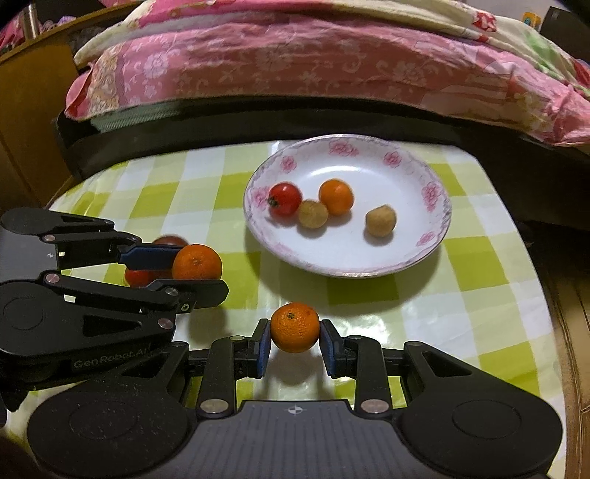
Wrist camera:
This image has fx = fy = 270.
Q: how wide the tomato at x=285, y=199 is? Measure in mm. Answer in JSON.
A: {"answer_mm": 26}
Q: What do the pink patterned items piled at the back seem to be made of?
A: Fabric.
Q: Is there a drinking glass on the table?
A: No, there isn't.
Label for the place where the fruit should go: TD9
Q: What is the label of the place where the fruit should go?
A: The fruit should go to the place labelled TD9.
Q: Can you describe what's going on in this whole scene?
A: Two black grippers reach over a table with a green and white checked cloth, and each has a small orange fruit at its fingers. Behind them is a white dish with a pink floral pattern, holding a few small round items in red, orange and tan. Pink and floral patterned fabrics are piled up behind the table.
